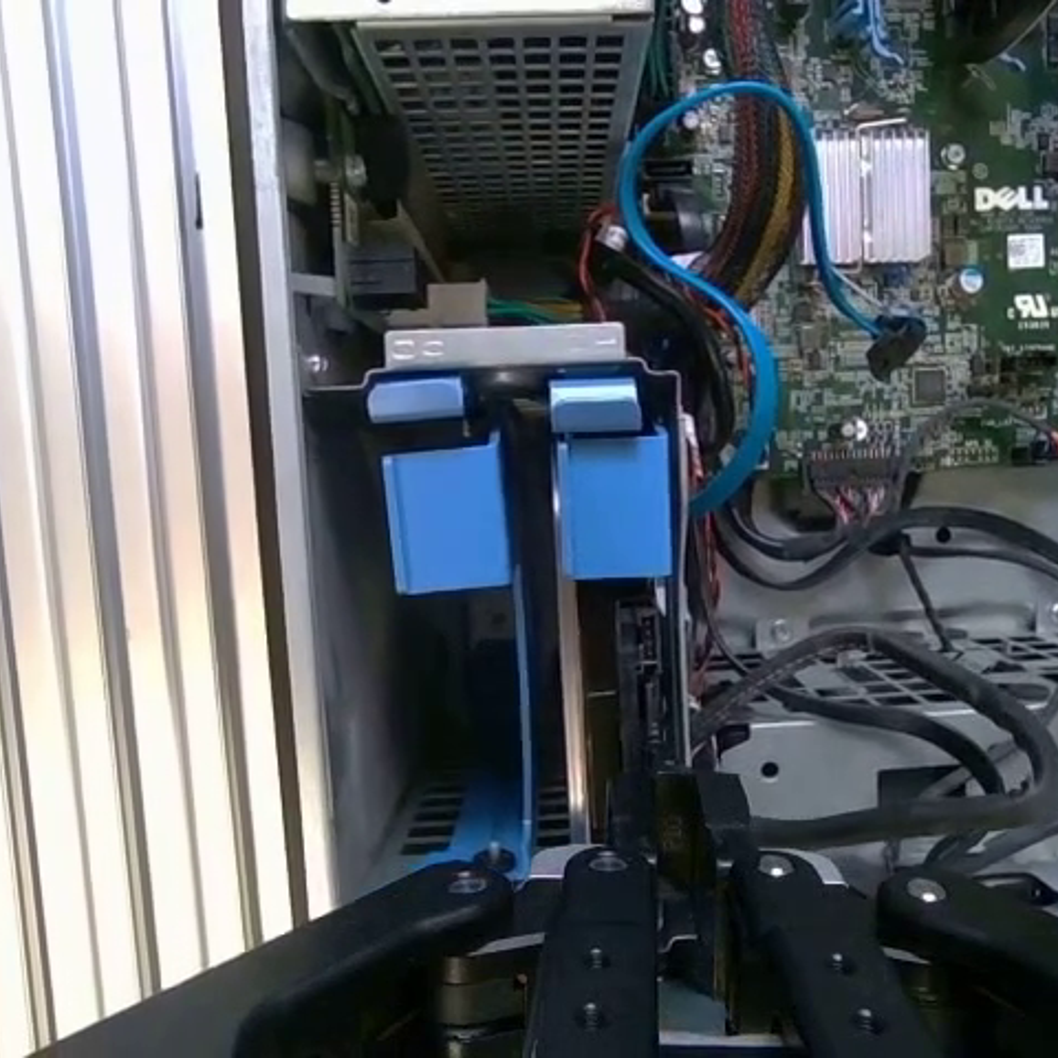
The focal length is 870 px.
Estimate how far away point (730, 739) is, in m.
0.226
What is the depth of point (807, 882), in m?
0.109
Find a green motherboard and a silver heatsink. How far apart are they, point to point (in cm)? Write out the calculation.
Green motherboard: pixel (1043, 375), depth: about 30.2 cm
Silver heatsink: pixel (867, 197), depth: about 28.8 cm
Offset in the image plane: about 8.7 cm
Depth offset = 30.2 - 28.8 = 1.4 cm
Straight-line distance = sqrt(offset in the image plane^2 + depth offset^2) = sqrt(8.7^2 + 1.4^2) = 8.8 cm
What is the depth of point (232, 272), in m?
0.308
